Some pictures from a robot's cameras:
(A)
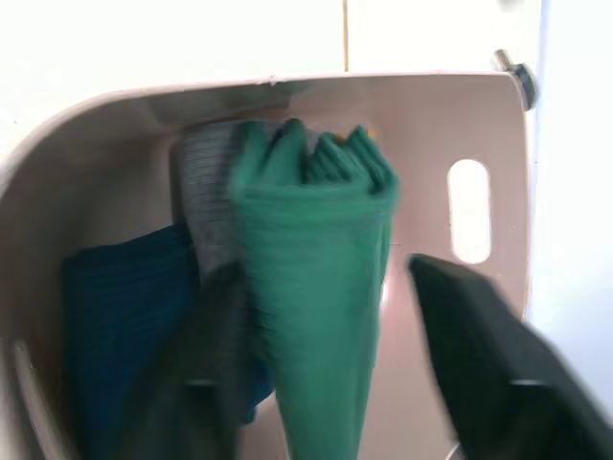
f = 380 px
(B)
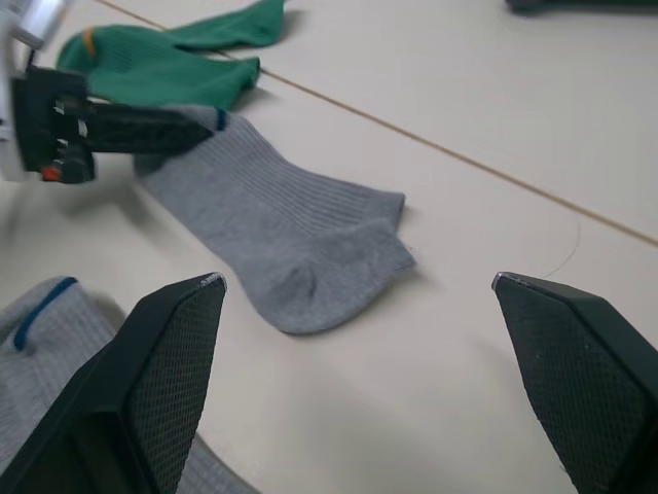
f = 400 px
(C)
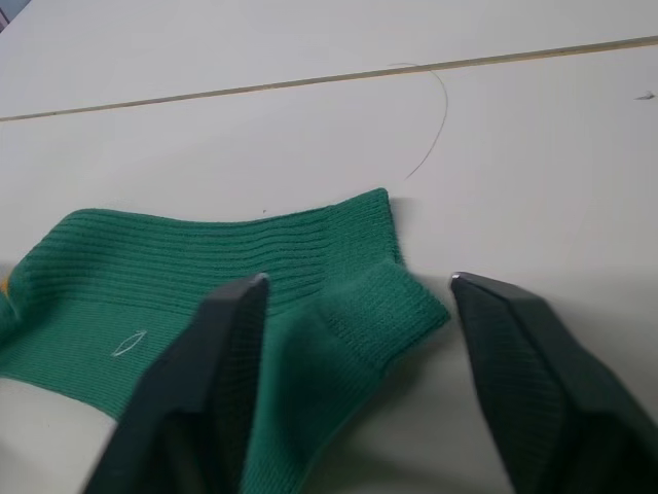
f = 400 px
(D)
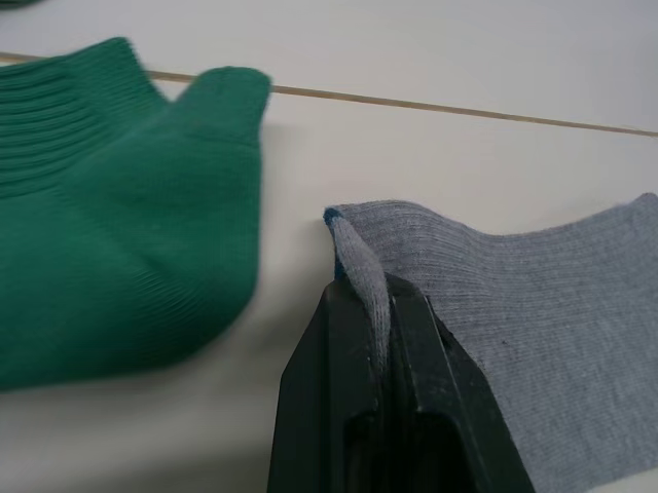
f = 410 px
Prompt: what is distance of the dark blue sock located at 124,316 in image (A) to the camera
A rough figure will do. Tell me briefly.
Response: 5 inches.

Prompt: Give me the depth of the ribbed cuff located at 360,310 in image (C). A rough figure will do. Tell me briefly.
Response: Depth: 4 inches.

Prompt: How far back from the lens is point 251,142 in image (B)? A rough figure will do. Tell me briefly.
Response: Maybe 10 inches.

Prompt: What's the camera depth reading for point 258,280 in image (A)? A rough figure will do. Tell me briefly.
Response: 4 inches or so.

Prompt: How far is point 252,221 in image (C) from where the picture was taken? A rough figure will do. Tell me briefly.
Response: About 6 inches.

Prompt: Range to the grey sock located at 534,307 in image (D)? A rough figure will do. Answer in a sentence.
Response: It's 5 inches away.

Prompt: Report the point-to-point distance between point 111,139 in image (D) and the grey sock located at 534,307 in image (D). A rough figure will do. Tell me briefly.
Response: Around 5 inches, point to point.

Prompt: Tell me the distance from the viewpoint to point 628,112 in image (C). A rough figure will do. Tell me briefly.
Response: About 5 inches.

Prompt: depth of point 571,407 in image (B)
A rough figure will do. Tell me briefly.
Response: Looks like 3 inches.

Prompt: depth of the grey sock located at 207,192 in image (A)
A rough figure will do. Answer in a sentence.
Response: I'd say 5 inches.

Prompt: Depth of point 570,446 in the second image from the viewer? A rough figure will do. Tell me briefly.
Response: Looks like 3 inches.

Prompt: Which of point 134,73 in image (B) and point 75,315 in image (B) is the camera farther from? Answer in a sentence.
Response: Point 134,73 in image (B), it's more distant.

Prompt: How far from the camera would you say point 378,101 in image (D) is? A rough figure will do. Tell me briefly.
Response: 7 inches or so.

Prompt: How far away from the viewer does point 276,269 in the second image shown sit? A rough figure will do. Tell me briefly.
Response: About 7 inches.

